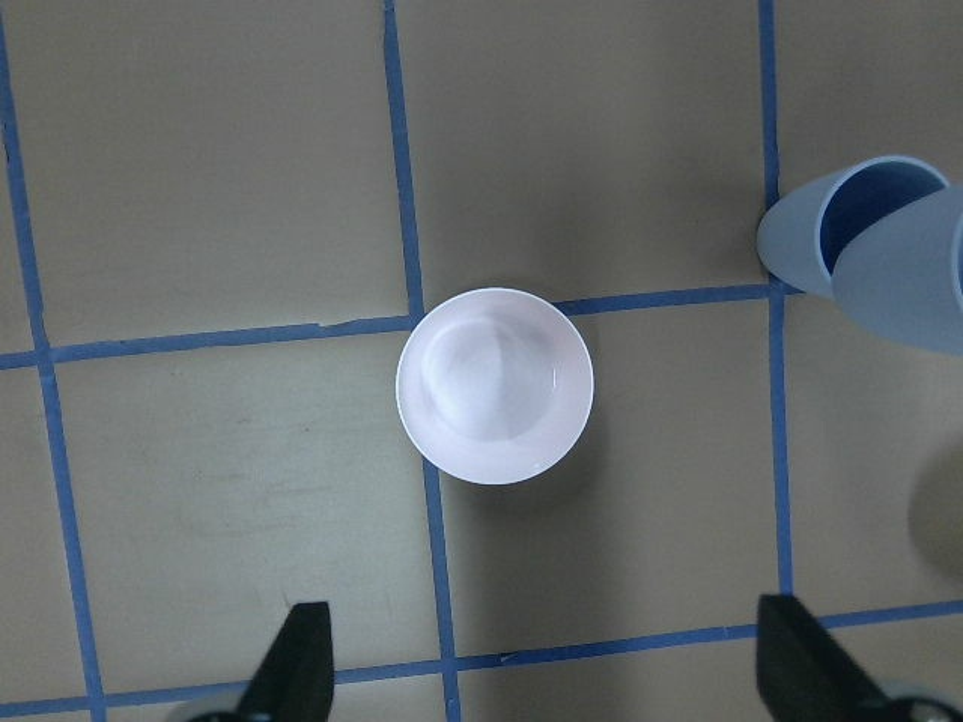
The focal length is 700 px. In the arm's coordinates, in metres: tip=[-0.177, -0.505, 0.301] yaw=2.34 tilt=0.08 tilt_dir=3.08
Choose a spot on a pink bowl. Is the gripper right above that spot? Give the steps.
Pink bowl: pixel (495, 385)
Going straight down, the gripper lands at: (481, 423)
Gap right in the image ≈ 0.010 m
Gap up in the image ≈ 0.025 m
Image right, in the arm's axes = (cos(yaw), sin(yaw)) = (cos(2.34), sin(2.34)) = (-0.696, 0.718)
Image up, in the arm's axes = (-sin(yaw), cos(yaw)) = (-0.718, -0.696)
Move = gap right × image right + gap up × image up = 0.010 × (-0.696, 0.718) + 0.025 × (-0.718, -0.696) = (-0.025, -0.010) m
Target = tip + move = (-0.177, -0.505) + (-0.025, -0.010) = (-0.202, -0.515) m
Distance to move = √((-0.025)² + (-0.010)²) = 0.027 m
Lined up (within 0.02 m)? 0.027 ≥ 0.02, so no
